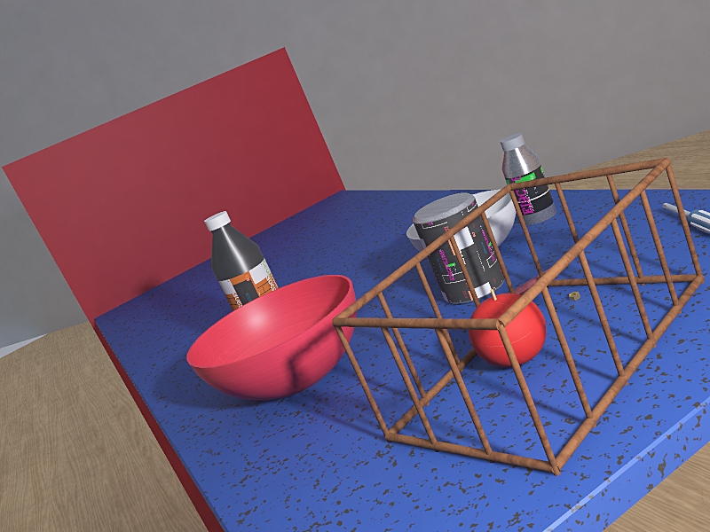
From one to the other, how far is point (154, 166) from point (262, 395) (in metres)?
0.97

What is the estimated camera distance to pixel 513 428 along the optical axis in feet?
1.81

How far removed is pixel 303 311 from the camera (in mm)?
882

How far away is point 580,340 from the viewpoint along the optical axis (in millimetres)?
636

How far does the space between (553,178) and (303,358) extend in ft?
0.99

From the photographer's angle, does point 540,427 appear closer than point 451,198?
Yes

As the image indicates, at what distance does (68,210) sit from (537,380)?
47.24 inches

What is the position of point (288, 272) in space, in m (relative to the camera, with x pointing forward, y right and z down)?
(1.250, -0.115, 0.012)

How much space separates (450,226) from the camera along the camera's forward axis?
0.78 m

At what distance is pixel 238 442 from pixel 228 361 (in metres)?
0.14

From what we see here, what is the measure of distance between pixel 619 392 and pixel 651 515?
85.3cm

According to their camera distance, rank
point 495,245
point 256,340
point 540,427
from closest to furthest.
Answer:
point 540,427, point 495,245, point 256,340

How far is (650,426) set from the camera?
1.613ft

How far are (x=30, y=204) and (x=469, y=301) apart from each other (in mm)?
1056

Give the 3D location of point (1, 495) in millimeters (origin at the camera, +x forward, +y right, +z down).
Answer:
(2529, -1245, 807)

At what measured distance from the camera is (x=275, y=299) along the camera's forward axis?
888 millimetres

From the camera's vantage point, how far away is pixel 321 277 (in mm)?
859

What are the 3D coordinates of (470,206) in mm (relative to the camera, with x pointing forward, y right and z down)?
(782, 126, -65)

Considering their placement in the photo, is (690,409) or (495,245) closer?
(690,409)

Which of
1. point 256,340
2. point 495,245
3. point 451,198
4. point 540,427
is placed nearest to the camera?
point 540,427

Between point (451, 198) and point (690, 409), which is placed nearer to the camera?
point (690, 409)

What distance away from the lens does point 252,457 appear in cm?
68.1

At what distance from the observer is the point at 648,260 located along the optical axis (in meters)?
0.73
